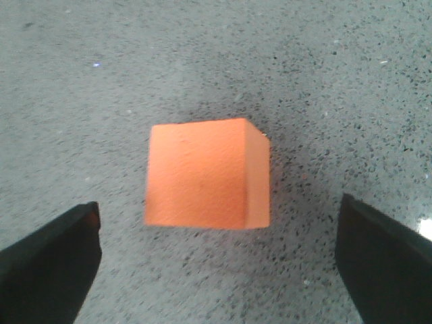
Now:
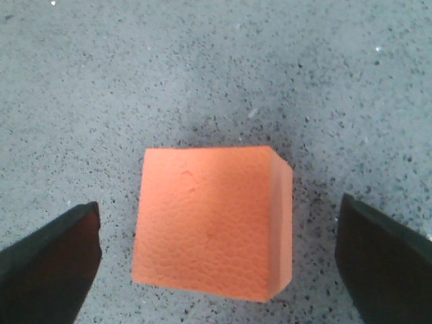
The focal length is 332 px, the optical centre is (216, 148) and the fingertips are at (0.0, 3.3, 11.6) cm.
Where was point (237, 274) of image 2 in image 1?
[221, 211]
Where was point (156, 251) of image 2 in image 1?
[162, 200]
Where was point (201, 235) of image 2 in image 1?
[195, 186]
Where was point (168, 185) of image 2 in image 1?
[170, 151]
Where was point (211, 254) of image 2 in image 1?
[202, 199]
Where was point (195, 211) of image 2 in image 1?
[190, 169]
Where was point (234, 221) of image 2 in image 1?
[219, 174]
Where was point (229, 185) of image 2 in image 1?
[215, 149]
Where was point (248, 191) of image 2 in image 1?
[229, 152]
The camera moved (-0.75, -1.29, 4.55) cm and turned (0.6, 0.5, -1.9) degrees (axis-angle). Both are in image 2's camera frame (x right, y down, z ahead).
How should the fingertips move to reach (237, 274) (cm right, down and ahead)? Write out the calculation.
Same point in image 1: (221, 211)
Lens distortion: small
Corrected for the turn = (221, 211) rotated by (-0.6, -0.5, 1.9) degrees = (216, 215)
Parallax in y = 215 - 274 = -59 px
Pixels from centre = 215 - 148 = 67 px
Depth = (focal length * move down - pixels from centre * move ahead) / parallax = (332 * (-1.29) - 67 * 4.55) / (-59) = (-428.28 - 304.85) / (-59) = -733.13 / (-59) = 12.4 cm
Right of the camera = (x - centre x) * depth / focal length = (237 - 216) * 12.4 / 332 = 0.8 cm
Down from the camera = (y - centre y) * depth / focal length = (274 - 148) * 12.4 / 332 = 4.7 cm
Offset = (right, down, depth) - fingertips = (0.8, 4.7, 12.4) - (0.0, 3.3, 11.6) = (0.8, 1.4, 0.8) cm
Between the fingers? maybe
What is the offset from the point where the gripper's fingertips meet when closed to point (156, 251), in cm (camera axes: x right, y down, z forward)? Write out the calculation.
Same point in image 1: (162, 200)
Lens distortion: small
Corrected for the turn = (162, 200) rotated by (-0.6, -0.5, 1.9) degrees = (157, 202)
Parallax in y = 202 - 251 = -49 px
Pixels from centre = 202 - 148 = 54 px
Depth = (focal length * move down - pixels from centre * move ahead) / parallax = (332 * (-1.29) - 54 * 4.55) / (-49) = (-428.28 - 245.7) / (-49) = -673.98 / (-49) = 13.8 cm
Right of the camera = (x - centre x) * depth / focal length = (156 - 216) * 13.8 / 332 = -2.5 cm
Down from the camera = (y - centre y) * depth / focal length = (251 - 148) * 13.8 / 332 = 4.3 cm
Offset = (right, down, depth) - fingertips = (-2.5, 4.3, 13.8) - (0.0, 3.3, 11.6) = (-2.5, 1.0, 2.2) cm
Between the fingers? no
